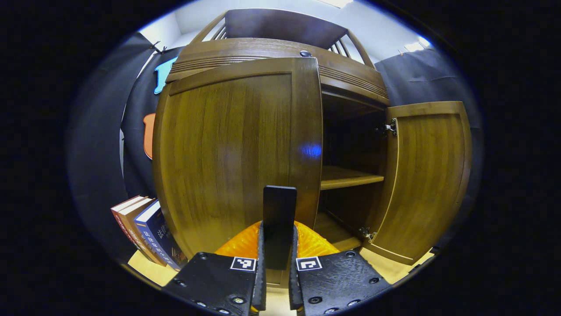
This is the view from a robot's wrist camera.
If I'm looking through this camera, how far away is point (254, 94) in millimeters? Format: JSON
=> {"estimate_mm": 157}
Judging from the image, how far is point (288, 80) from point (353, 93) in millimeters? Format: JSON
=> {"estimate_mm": 198}
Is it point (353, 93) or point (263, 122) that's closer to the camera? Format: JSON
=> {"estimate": "point (263, 122)"}
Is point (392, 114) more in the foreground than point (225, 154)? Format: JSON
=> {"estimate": false}
